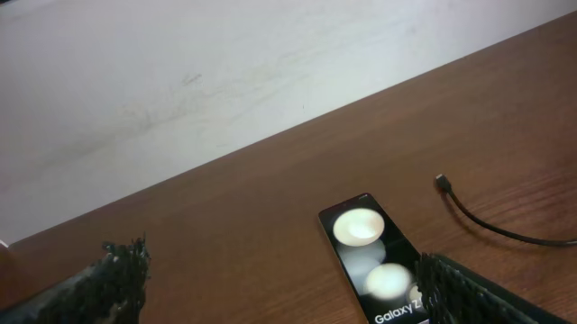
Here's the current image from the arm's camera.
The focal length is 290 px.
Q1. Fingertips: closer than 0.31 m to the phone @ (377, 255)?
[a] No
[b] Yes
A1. b

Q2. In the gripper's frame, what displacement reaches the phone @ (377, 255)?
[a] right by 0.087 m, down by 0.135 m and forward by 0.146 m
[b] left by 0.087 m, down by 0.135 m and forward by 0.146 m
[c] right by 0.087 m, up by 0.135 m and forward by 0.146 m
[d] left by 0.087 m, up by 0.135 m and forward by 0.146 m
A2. a

